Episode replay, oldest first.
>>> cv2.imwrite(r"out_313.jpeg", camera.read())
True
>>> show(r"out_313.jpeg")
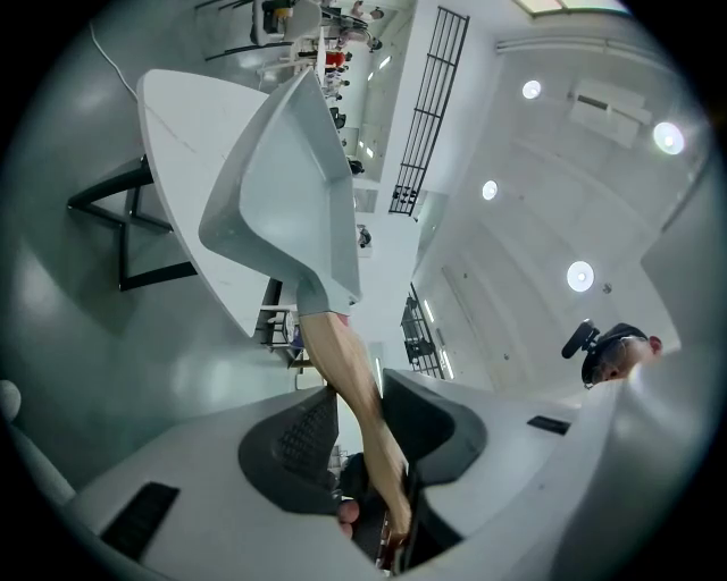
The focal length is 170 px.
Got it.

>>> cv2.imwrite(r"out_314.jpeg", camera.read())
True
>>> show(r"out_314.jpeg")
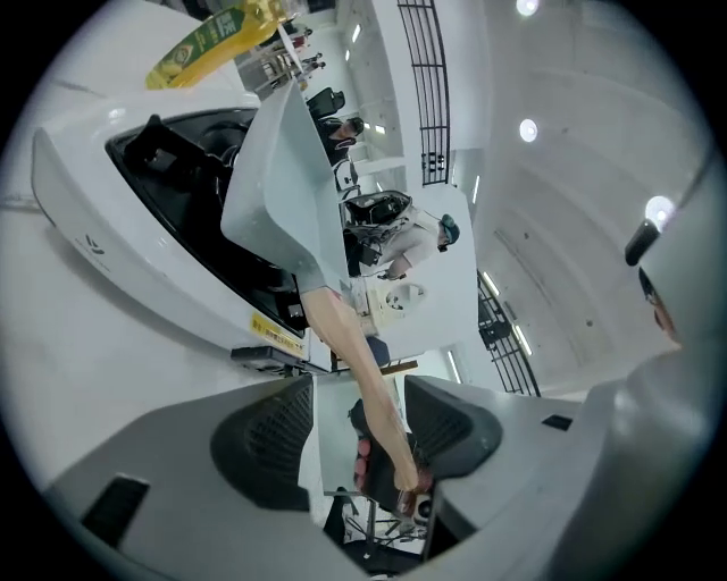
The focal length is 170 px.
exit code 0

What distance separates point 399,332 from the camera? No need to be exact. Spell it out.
two hundred twenty-six centimetres

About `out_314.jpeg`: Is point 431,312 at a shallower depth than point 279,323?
no

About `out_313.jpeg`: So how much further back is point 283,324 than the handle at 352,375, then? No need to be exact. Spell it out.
one hundred eighty-six centimetres

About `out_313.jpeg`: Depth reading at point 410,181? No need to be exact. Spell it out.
four hundred fifty-six centimetres

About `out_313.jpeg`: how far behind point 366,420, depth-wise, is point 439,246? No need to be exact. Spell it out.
six hundred five centimetres

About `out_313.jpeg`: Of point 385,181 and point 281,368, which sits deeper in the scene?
point 385,181

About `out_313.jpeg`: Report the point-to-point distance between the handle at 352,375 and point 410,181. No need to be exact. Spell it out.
five hundred seventy-five centimetres

